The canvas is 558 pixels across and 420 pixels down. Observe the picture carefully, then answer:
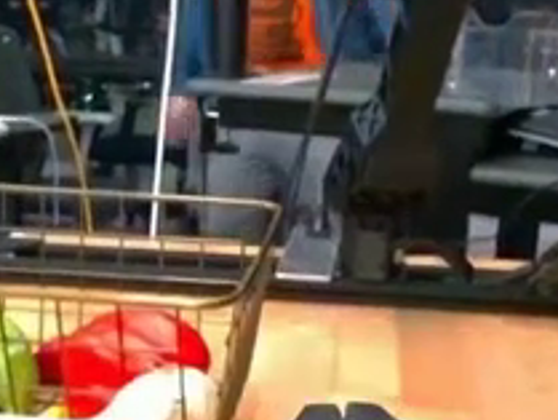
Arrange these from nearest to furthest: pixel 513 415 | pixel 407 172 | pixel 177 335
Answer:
1. pixel 177 335
2. pixel 513 415
3. pixel 407 172

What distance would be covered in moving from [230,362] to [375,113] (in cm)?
31.9

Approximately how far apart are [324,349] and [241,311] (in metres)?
0.18

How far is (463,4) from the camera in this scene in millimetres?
637

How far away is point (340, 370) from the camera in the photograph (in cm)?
61.6

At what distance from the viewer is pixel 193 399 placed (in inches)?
16.47

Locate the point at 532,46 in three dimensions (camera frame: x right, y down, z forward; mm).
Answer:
(316, -201, 1101)

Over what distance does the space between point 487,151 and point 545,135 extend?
0.299ft

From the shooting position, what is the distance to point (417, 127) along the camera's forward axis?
704 millimetres

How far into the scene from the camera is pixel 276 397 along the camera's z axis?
22.32 inches

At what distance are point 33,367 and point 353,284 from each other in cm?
32.4

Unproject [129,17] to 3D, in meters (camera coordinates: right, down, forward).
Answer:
(-0.593, -0.753, 3.489)

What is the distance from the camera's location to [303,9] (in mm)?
1397

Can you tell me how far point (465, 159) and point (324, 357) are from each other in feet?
1.73

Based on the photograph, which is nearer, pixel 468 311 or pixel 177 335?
pixel 177 335

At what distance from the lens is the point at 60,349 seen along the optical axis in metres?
0.50

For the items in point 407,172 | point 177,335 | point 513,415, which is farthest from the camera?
point 407,172

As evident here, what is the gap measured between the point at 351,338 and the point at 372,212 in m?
0.13

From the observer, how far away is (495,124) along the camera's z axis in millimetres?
1102

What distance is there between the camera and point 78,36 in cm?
349.7

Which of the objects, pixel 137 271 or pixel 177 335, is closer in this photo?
pixel 177 335

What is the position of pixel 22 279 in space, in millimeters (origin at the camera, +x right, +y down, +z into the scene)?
(-229, 63, 767)
